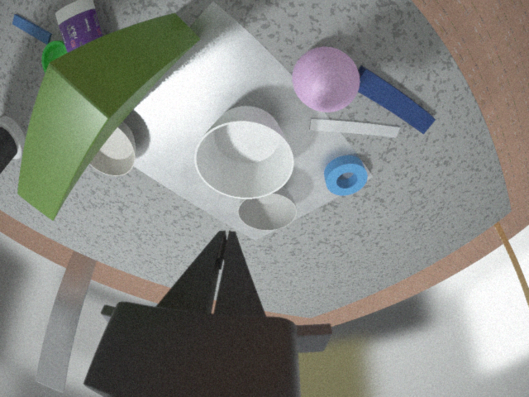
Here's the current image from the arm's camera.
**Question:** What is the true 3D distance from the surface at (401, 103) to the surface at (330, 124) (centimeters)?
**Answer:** 9 cm

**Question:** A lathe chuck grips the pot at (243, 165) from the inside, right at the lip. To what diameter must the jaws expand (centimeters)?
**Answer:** 11 cm

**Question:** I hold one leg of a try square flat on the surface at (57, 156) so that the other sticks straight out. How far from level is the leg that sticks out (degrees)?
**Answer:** 90 degrees

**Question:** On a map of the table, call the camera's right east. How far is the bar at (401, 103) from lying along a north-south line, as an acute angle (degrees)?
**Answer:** 68 degrees

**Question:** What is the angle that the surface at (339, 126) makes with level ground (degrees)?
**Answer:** 0 degrees

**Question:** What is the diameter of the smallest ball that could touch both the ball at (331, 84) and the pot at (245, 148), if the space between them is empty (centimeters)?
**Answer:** 4 cm

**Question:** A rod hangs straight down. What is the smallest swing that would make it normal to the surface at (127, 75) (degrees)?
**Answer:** 90 degrees

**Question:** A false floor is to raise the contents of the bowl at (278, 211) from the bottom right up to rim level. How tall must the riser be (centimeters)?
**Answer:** 4 cm

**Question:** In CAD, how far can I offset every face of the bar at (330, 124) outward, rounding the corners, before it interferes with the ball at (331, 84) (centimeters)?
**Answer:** 4 cm

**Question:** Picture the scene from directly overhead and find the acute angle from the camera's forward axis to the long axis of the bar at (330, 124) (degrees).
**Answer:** 90 degrees

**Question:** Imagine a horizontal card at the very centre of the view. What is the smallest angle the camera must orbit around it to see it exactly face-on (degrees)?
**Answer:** 47 degrees

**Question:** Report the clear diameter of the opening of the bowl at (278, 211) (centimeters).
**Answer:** 8 cm

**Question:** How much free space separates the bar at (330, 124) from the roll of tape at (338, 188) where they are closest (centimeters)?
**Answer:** 4 cm

